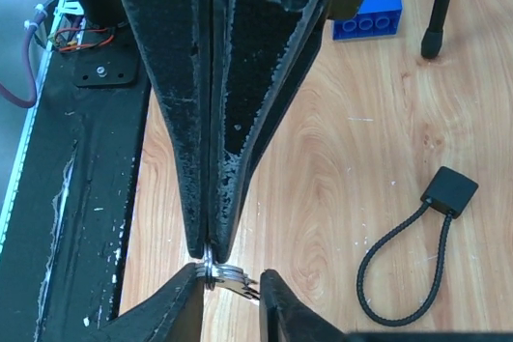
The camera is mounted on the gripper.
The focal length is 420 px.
<question>To push the black mounting rail at (83, 188) off the farther of the photo's left and right edges, which side of it do I poke, right or left?
A. right
B. left</question>
<answer>B.</answer>
<question>Scanning this photo from top to bottom, which do you reach first, the black mounting rail at (83, 188) or the blue plastic brick at (368, 14)?
A. the black mounting rail
B. the blue plastic brick</question>
<answer>B.</answer>
<question>Between the blue plastic brick at (368, 14) and the black mounting rail at (83, 188), which has the smaller pixel column number, counting from the image's left edge: the blue plastic brick at (368, 14) or the black mounting rail at (83, 188)?
A. the black mounting rail
B. the blue plastic brick</question>
<answer>A.</answer>
<question>Treating the image as a 2D array with row 0 at the bottom, is the blue plastic brick at (368, 14) in a higher-numbered row than the black mounting rail at (83, 188)?
A. yes
B. no</question>
<answer>A.</answer>
